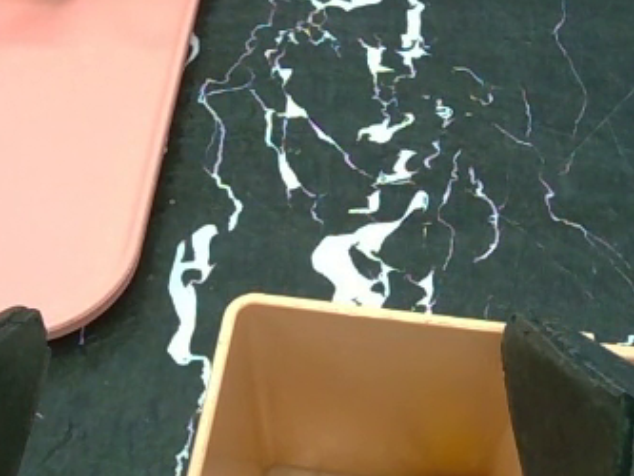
(1) Between the spot at pixel [337, 10] and the spot at pixel [158, 160], what's closest to the camera?
Solution: spot at pixel [158, 160]
(2) Between the spot at pixel [160, 242] and the spot at pixel [145, 39], what's closest to the camera?
Solution: spot at pixel [160, 242]
(3) Taking 100 mm as the threshold, is the spot at pixel [593, 31] beyond it from the camera? Return a boolean.
Solution: True
(4) Can you tell how far the spot at pixel [568, 29] is from the camera, in mm? Digits only.
Solution: 338
(5) What's the depth of the spot at pixel [172, 98] in this frame, in mm? Digits only.
Solution: 299
